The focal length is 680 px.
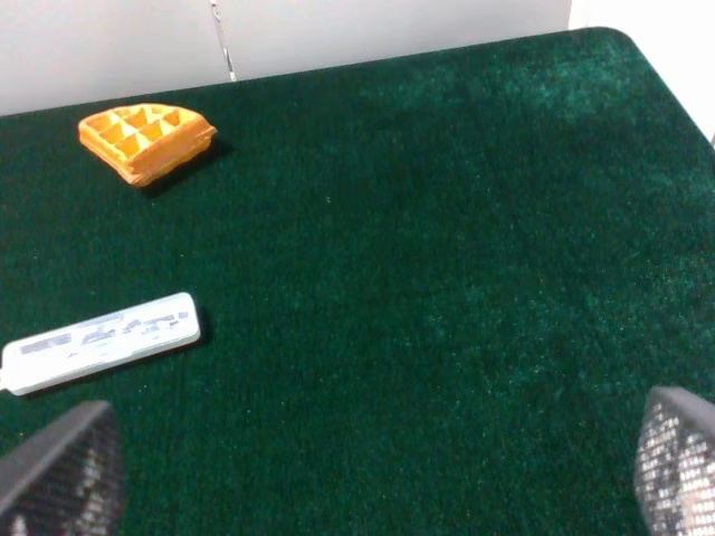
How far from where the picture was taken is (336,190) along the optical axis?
0.56m

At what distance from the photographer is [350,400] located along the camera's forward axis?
43.1 centimetres

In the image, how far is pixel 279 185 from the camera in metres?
0.56

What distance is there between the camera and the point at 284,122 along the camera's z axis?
61.9 centimetres

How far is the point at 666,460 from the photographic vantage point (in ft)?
0.35

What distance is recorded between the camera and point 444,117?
0.61 m

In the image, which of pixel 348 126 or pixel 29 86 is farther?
pixel 29 86

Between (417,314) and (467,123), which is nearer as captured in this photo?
(417,314)

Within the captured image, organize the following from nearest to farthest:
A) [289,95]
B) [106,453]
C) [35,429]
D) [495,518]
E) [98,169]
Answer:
1. [106,453]
2. [495,518]
3. [35,429]
4. [98,169]
5. [289,95]

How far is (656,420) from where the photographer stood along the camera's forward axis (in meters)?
0.11

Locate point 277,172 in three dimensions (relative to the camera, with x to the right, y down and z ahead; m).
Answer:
(-0.070, -0.081, 0.576)

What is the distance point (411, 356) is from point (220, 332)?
13.3cm

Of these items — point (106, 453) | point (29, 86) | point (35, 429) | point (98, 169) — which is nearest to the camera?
point (106, 453)

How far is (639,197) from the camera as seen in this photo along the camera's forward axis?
534 millimetres

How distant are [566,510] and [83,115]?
21.07 inches

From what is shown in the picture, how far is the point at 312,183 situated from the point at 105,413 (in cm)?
46.7

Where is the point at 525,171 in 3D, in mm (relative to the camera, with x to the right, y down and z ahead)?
(136, -80, 561)

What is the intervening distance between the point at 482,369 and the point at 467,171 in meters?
0.19

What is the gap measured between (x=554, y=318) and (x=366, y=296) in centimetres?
13.0

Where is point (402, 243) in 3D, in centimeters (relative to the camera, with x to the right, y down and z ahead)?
(3.2, -1.9, 51.6)

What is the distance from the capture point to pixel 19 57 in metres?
0.68

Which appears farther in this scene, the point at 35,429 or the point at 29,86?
the point at 29,86

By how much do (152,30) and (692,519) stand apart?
701mm
